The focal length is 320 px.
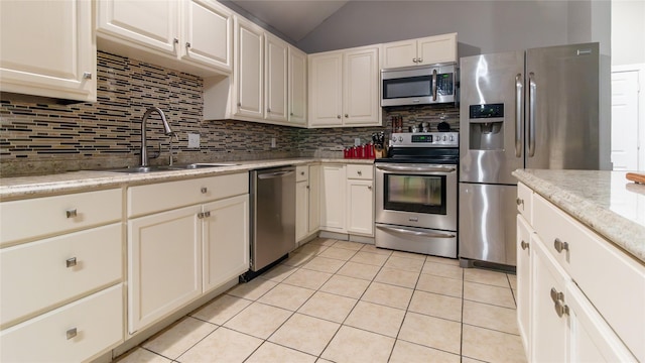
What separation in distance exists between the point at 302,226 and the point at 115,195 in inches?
76.9

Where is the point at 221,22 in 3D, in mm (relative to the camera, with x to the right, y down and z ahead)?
(-778, -1220, 2453)

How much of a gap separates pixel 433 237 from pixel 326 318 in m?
1.50

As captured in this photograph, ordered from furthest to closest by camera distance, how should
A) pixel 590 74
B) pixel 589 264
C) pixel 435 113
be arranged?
pixel 435 113 > pixel 590 74 > pixel 589 264

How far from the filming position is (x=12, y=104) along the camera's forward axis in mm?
1574

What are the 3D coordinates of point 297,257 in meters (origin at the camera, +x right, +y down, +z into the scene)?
(-0.23, 0.71, 2.98)

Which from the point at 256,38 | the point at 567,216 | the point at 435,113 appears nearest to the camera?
the point at 567,216

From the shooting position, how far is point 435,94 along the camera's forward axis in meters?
3.13

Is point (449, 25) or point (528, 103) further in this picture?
point (449, 25)

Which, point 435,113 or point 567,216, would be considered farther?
point 435,113

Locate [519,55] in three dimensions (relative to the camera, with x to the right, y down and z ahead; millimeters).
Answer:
(1566, -997, 2537)

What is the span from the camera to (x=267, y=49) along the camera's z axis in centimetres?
306

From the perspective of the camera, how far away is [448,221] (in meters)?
2.92

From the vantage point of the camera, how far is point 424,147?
3.26 metres

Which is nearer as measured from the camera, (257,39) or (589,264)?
(589,264)

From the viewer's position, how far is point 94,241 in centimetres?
132

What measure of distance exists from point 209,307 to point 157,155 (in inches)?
44.1

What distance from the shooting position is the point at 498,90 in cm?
260

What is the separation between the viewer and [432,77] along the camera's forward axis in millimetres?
3145

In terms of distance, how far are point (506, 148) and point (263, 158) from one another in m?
2.37

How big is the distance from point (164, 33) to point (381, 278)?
7.49ft

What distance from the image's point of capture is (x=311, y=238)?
3553mm

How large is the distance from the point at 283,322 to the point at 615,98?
4.76 meters
